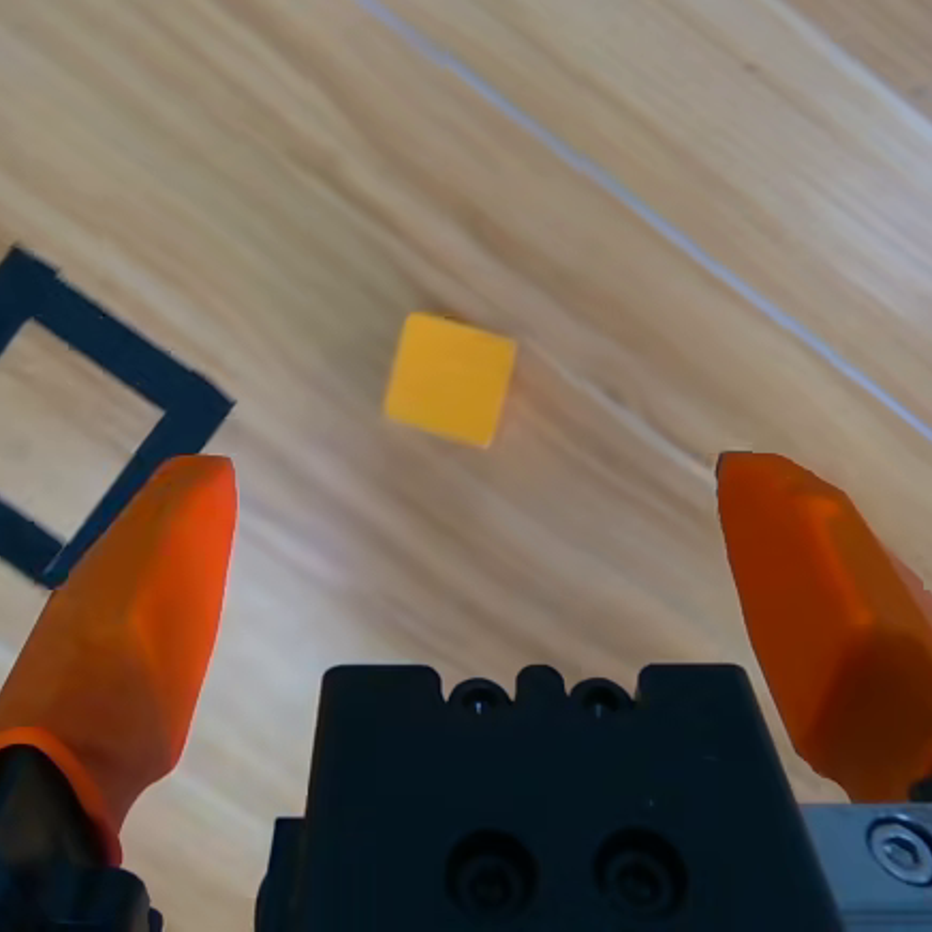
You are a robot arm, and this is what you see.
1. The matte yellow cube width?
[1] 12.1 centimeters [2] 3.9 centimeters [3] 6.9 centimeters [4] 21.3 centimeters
2
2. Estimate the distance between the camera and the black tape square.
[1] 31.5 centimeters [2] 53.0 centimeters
1
